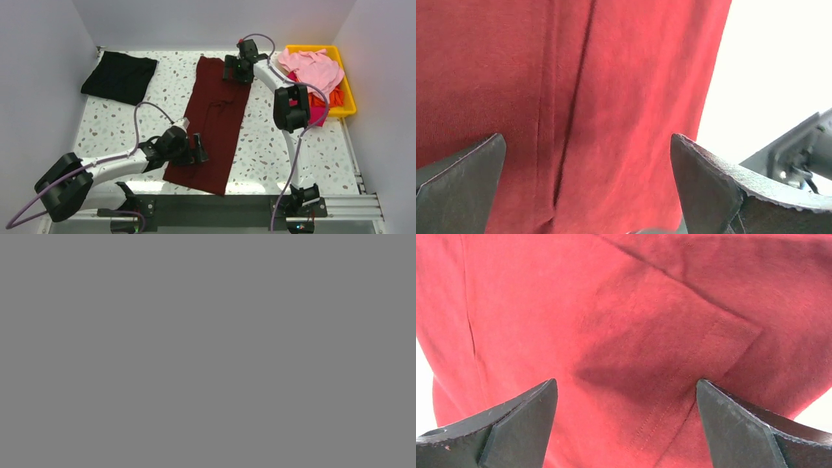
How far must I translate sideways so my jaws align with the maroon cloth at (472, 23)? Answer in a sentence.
It comes to 46 mm to the left.
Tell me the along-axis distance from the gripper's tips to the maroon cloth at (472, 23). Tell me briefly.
22 mm in the pointing direction.
